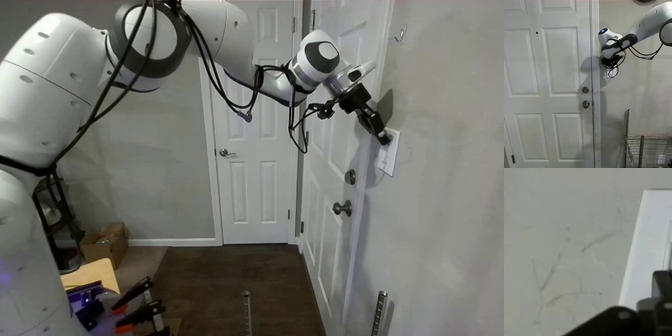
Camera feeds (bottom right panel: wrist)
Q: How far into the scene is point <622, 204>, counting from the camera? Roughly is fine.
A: 23 centimeters
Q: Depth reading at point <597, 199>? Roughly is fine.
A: 24 centimeters
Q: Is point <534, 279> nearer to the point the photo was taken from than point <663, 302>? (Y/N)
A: N
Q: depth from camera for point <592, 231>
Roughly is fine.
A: 22 centimeters
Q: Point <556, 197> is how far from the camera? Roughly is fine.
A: 26 centimeters
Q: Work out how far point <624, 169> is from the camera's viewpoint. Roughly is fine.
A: 25 centimeters
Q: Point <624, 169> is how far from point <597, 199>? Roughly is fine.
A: 3 centimeters
